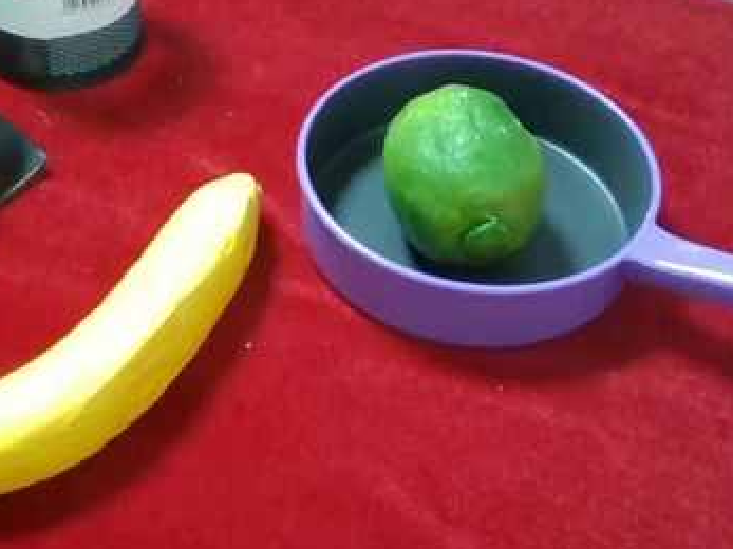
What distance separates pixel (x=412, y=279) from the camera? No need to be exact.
479 mm
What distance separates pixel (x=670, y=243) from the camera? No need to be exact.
500 mm
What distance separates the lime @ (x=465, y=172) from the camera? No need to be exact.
489 mm
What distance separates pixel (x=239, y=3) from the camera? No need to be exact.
655 mm
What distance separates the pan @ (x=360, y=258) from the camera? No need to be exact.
490 mm
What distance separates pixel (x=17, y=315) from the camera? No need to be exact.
496 mm
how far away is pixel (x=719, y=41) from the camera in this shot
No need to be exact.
662 mm
